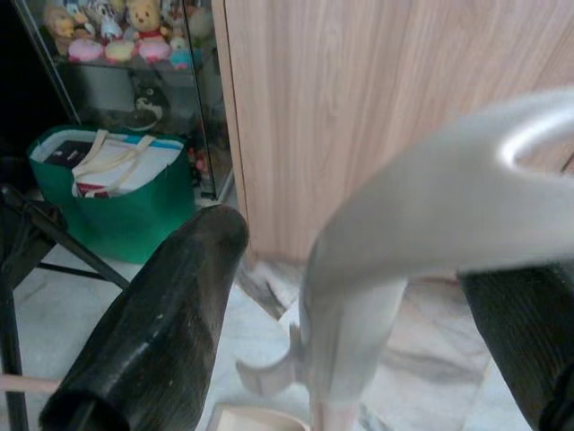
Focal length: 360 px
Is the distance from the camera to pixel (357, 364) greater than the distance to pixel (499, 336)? Yes
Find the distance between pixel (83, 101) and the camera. Around 99.5 cm
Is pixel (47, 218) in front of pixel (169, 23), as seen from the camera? Yes
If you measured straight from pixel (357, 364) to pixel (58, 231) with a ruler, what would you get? Around 57.6 cm
